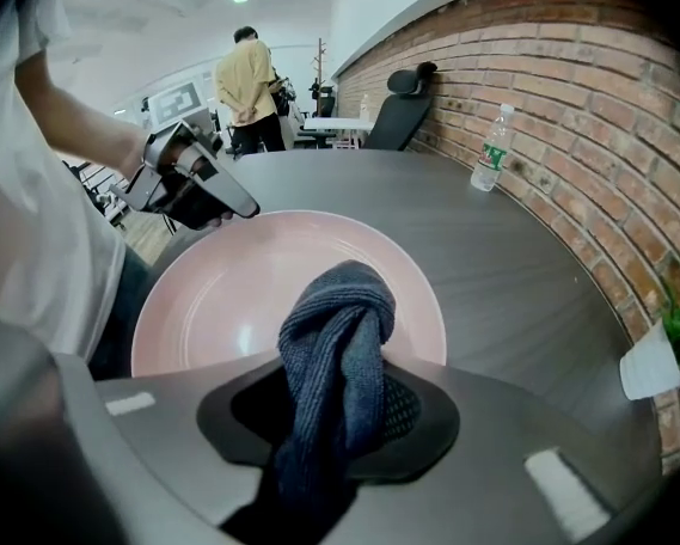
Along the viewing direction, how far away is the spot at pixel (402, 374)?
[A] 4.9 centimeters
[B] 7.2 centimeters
B

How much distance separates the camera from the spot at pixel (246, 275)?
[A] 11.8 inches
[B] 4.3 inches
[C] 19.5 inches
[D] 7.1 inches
D

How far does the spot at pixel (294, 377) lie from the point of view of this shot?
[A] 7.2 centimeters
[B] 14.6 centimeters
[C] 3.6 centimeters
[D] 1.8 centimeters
A

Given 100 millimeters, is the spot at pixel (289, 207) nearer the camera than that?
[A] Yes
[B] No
B

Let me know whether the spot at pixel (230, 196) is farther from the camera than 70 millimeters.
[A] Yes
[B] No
A

